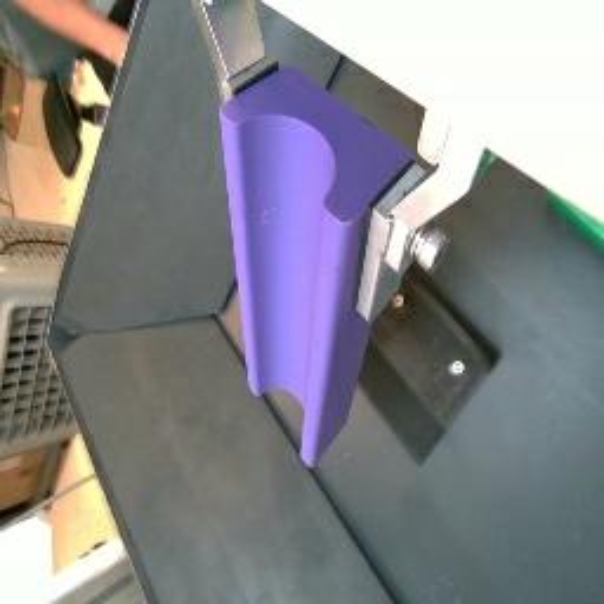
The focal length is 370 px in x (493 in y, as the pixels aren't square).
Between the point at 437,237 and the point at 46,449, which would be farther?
the point at 46,449

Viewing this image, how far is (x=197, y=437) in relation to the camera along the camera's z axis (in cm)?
47.1

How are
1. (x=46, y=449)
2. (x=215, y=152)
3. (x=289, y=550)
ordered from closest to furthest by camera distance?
(x=289, y=550) → (x=215, y=152) → (x=46, y=449)

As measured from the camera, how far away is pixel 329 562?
0.412 metres

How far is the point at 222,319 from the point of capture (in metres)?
0.541

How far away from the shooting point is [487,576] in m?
0.354

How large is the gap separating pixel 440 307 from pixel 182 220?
329 mm

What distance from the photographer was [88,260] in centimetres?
50.0

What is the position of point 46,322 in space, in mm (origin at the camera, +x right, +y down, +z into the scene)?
(-726, 44, 1063)

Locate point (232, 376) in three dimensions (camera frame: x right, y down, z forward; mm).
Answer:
(-86, 77, 505)

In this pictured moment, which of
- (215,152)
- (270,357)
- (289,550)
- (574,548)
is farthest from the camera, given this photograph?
(215,152)

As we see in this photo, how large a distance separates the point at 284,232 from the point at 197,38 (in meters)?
0.338

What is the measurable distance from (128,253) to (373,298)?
454 millimetres

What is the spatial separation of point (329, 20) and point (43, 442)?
1.436 meters

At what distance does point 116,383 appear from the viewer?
1.655ft

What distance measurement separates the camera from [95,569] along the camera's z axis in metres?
0.442

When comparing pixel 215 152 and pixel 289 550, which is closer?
pixel 289 550

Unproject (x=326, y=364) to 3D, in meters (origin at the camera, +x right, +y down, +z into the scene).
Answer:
(0.013, 0.019, 0.148)

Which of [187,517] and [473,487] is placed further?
[187,517]

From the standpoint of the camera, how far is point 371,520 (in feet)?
1.373

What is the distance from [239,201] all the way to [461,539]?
35.9 cm

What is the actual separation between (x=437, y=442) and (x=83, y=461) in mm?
2233

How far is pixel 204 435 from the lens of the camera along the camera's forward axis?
18.60 inches
